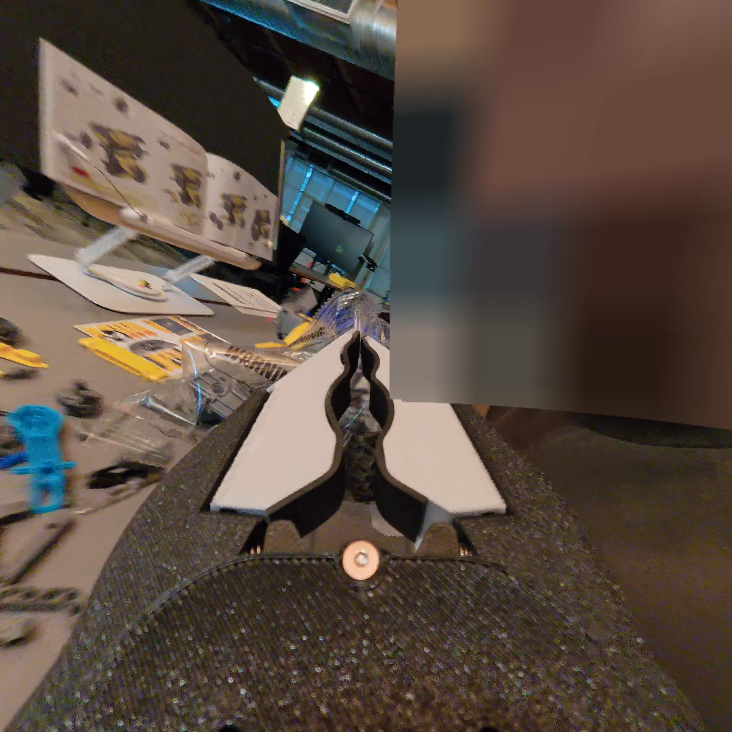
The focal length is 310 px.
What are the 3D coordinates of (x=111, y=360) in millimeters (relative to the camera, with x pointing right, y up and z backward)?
(-281, 6, -340)

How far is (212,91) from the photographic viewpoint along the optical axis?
46.5cm

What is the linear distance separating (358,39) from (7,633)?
3.720m

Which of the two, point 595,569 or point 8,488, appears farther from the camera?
point 8,488

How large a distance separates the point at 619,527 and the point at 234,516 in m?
0.233

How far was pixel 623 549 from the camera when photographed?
182 mm

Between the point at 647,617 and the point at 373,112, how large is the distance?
5.976m

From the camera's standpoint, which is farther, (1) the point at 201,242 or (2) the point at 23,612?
(1) the point at 201,242

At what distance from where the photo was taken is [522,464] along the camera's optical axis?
0.074 m

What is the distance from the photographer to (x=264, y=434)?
81 mm

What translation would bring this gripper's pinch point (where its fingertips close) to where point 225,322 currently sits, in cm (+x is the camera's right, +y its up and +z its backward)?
(-29.1, 7.5, -48.3)

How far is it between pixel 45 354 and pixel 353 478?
34.7 cm

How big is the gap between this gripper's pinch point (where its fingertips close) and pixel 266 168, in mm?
612

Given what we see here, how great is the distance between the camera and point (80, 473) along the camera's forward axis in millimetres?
217

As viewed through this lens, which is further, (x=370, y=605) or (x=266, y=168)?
(x=266, y=168)

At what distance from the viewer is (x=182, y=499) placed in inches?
2.58

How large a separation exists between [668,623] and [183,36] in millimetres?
744

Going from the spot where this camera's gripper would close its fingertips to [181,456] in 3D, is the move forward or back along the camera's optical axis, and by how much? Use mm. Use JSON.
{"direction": "forward", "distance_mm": 124}

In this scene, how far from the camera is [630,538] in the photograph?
0.599ft

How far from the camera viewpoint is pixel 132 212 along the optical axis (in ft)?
1.290

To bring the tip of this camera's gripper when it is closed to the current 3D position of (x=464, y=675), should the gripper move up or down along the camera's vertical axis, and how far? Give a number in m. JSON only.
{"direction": "down", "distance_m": 0.055}

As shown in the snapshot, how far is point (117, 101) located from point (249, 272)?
6.691 ft

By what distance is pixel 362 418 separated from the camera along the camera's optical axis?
0.145 meters

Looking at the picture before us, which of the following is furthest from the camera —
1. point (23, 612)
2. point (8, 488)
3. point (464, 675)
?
point (8, 488)

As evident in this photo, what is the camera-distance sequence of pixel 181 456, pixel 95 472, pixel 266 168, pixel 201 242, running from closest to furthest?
pixel 95 472 → pixel 181 456 → pixel 201 242 → pixel 266 168

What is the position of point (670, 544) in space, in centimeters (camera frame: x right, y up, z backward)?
(16.8, -9.8, -16.9)

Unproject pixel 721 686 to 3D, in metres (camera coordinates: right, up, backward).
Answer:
(0.153, -0.138, -0.132)
